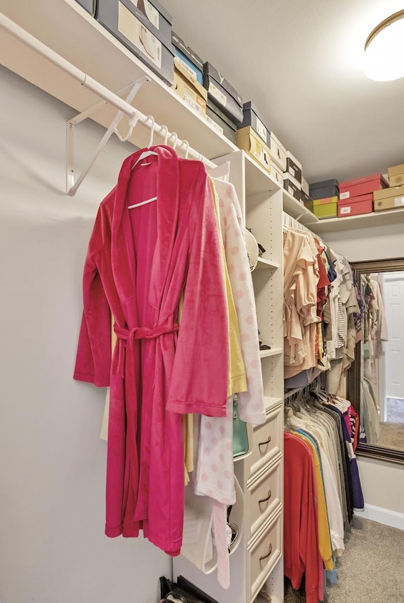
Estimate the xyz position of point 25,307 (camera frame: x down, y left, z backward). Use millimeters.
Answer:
(19, 530, -934)

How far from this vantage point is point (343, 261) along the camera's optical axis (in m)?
2.27

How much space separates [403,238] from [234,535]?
7.57ft

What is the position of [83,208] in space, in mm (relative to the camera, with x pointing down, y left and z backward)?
(-332, 423, -1106)

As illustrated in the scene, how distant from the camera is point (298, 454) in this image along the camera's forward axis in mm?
1626

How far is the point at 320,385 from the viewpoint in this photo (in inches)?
96.1

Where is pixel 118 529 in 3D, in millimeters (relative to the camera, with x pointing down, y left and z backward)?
(620, 228, -847)

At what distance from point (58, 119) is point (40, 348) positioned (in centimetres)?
75

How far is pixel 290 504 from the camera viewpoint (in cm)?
164

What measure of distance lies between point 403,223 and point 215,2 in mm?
2024

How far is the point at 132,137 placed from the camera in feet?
3.85

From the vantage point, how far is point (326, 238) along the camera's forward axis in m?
2.74

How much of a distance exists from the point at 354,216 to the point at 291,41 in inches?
52.0

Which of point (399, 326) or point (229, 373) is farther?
point (399, 326)

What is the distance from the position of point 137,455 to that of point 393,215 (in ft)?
7.42

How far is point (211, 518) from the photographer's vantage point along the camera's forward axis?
94 cm

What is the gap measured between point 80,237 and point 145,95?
50cm

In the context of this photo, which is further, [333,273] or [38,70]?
[333,273]

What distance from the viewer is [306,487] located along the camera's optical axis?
5.19 ft

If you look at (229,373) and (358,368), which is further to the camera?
(358,368)

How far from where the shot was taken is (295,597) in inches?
65.4

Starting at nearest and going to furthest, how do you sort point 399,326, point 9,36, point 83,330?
point 9,36 → point 83,330 → point 399,326

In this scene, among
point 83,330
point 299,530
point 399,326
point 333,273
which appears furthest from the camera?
point 399,326
